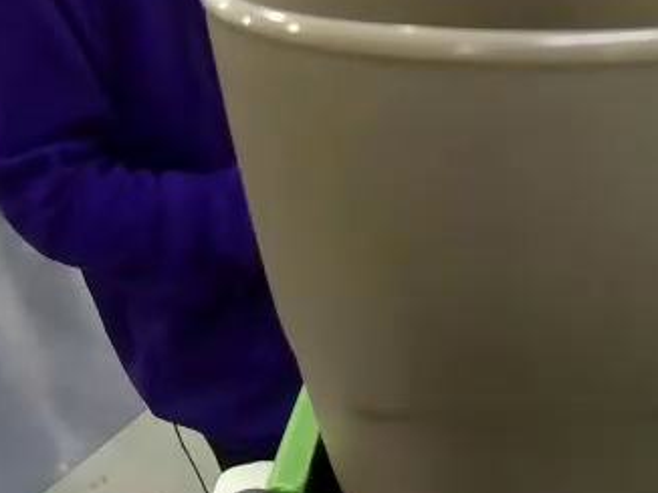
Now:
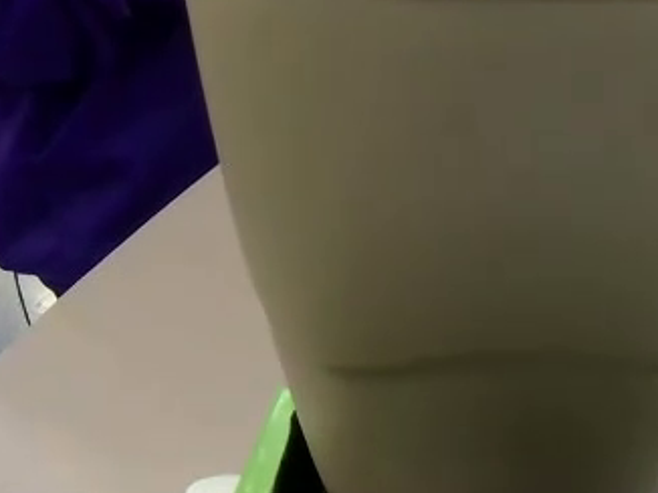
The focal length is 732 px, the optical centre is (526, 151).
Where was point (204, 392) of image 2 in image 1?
out of view
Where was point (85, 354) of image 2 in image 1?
out of view
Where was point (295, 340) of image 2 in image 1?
on the gripper
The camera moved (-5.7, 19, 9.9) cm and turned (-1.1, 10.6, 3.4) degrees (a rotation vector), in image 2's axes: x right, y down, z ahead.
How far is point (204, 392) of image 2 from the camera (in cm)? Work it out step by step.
Match in image 1: out of view, so can't triangulate
Depth by eye ≈ 21.7 cm
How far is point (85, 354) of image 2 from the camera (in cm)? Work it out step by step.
Match in image 1: out of view, so can't triangulate
Depth by eye ≈ 22.6 cm
